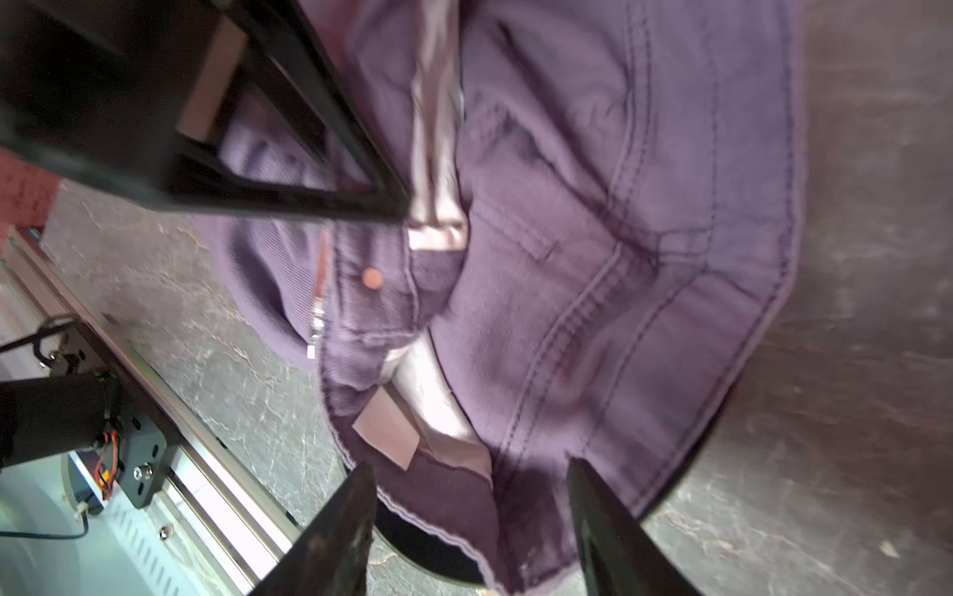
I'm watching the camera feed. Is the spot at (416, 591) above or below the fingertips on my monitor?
below
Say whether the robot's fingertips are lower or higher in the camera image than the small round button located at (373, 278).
lower
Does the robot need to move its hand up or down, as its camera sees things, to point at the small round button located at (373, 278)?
up
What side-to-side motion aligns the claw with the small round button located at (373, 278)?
4.2 cm to the left
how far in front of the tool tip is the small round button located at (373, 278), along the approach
about 6.4 cm
